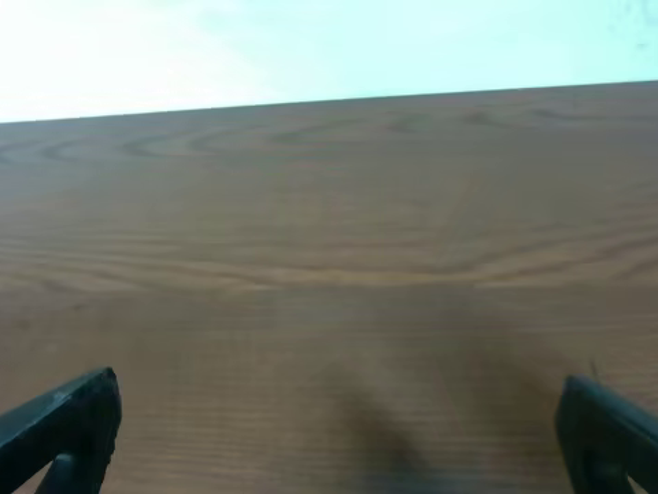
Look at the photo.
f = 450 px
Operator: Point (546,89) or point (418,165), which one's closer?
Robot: Point (418,165).
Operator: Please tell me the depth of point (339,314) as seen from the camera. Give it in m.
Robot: 0.307m.
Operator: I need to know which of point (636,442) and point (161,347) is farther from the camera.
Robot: Point (161,347).
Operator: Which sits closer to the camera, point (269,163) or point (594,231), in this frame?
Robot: Point (594,231).
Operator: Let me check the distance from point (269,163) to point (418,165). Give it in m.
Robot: 0.156m.
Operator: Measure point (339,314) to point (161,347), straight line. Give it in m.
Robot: 0.123m.
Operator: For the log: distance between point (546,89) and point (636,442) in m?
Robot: 0.564m.
